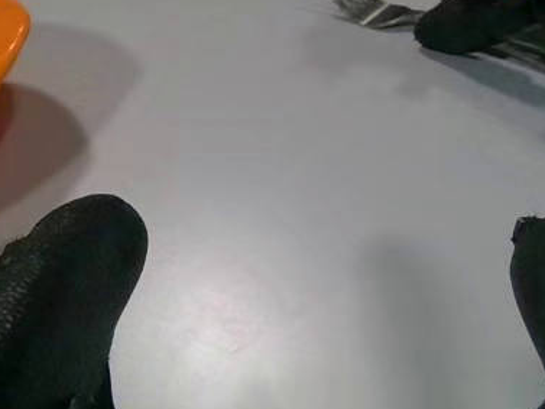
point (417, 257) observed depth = 226 millimeters
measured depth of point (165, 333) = 222 millimeters
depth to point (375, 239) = 235 millimeters
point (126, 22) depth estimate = 379 millimeters
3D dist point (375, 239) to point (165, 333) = 88 millimeters
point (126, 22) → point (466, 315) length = 284 millimeters
